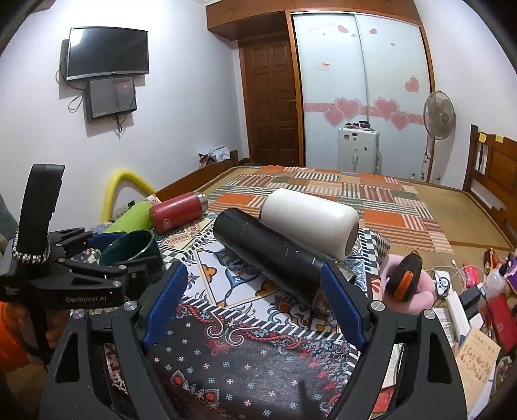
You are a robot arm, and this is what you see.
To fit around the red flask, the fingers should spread 0.063 m.
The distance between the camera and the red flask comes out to 0.389 m.
